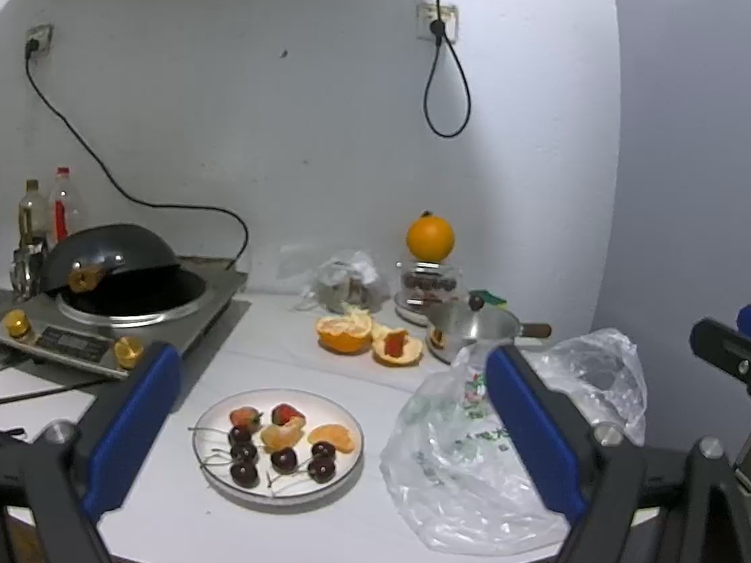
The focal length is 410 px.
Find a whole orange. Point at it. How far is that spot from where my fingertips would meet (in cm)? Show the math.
Where the fingertips would meet: pixel (328, 344), depth ≈ 13.1 cm
Whole orange: pixel (432, 239), depth ≈ 74.5 cm
Forward = object depth - fingertip depth = 74.5 - 13.1 = 61.4 cm
Right of the fingertips ≈ 19.3 cm
Down from the fingertips ≈ -3.2 cm
Straight-line distance = sqrt(forward^2 + right^2 + down^2) = sqrt(61.4^2 + 19.3^2 + (-3.2)^2) = 64.4 cm
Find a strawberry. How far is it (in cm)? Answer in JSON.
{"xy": [283, 412], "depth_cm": 44.2}
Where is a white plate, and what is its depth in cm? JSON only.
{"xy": [217, 463], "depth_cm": 36.9}
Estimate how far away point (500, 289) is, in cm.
93.3
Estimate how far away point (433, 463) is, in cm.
39.8
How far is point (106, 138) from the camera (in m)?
0.846
